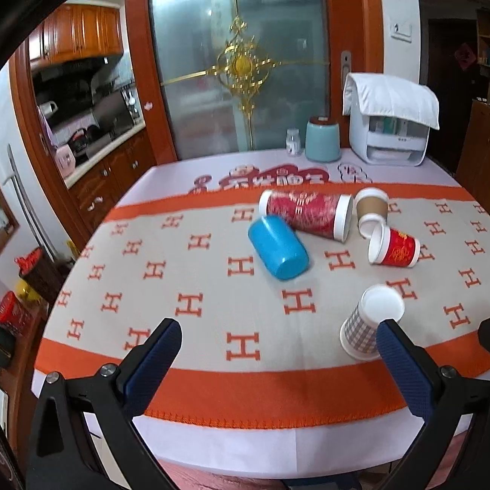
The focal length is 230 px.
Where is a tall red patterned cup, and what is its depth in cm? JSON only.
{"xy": [324, 215], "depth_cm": 38.7}
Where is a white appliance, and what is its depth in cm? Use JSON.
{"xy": [393, 113], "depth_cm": 51.2}
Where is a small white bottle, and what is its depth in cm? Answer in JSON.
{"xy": [293, 138], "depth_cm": 69.7}
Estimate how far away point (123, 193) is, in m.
1.55
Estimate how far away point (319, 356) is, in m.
0.28
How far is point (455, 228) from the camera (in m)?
0.44
